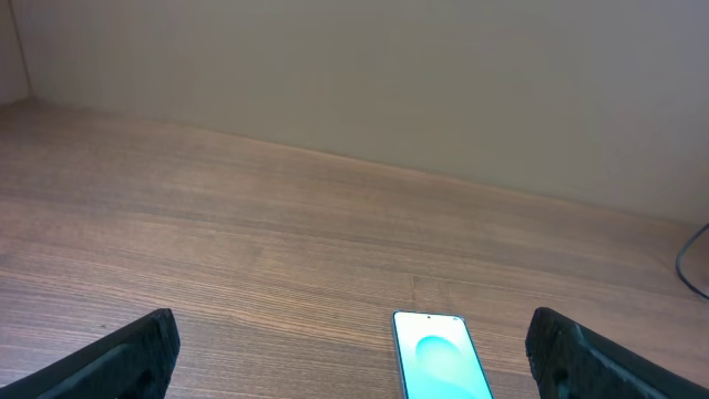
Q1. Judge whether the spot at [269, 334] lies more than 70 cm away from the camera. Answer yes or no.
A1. no

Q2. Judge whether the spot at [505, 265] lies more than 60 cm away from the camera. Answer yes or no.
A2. no

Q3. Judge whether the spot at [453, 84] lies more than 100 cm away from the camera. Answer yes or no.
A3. no

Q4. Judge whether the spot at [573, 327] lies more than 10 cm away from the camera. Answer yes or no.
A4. no

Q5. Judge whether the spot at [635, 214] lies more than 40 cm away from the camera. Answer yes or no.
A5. yes

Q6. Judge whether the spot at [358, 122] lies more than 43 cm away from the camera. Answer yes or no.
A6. yes

